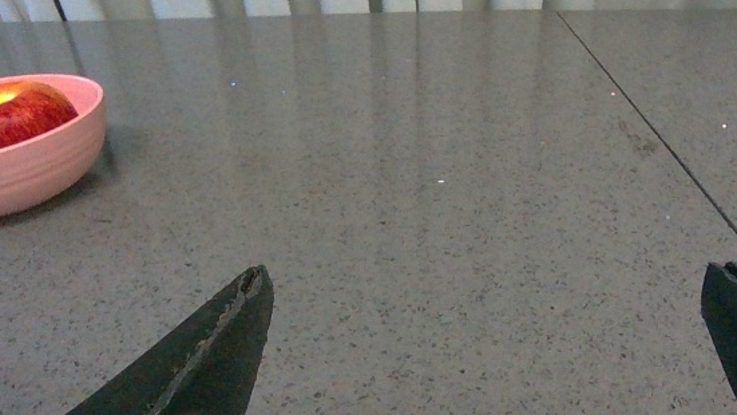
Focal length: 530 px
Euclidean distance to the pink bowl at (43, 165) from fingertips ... 299 millimetres
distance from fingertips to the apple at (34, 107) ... 338 millimetres
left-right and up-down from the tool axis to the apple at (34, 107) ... left: 250 millimetres, down: 65 millimetres
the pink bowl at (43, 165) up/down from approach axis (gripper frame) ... down: 83 millimetres
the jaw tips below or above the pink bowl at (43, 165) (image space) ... below
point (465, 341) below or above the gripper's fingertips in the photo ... below
